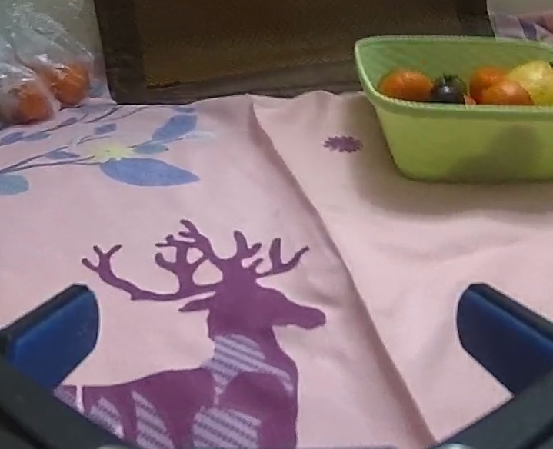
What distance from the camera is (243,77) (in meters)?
0.485

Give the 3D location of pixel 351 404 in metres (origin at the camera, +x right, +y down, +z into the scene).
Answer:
(0.026, 0.065, 0.197)

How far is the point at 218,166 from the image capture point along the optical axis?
353 millimetres

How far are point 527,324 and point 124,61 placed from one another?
0.470m

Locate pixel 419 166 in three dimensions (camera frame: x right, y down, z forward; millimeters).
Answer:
(83, -33, 325)

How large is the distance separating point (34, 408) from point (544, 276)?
23.8 centimetres

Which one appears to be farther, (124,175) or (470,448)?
(124,175)

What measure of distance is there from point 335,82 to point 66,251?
288mm

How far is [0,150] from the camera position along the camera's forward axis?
0.386 meters

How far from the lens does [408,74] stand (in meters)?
0.370

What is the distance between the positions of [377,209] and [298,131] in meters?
0.108

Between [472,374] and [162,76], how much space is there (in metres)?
0.399

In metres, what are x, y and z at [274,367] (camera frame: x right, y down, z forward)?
(-0.001, 0.055, 0.213)

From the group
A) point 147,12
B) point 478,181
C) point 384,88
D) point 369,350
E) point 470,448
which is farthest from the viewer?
point 147,12

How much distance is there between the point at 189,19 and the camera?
49.0 centimetres

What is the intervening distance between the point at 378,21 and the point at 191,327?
0.393m

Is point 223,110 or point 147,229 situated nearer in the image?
point 147,229

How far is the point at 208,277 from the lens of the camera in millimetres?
261

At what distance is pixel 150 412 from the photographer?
0.196 meters

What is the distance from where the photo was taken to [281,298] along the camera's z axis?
247 mm

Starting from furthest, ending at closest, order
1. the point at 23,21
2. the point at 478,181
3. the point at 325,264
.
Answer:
the point at 23,21 > the point at 478,181 > the point at 325,264

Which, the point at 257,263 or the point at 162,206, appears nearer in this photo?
the point at 257,263

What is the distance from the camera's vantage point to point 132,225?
0.980 feet
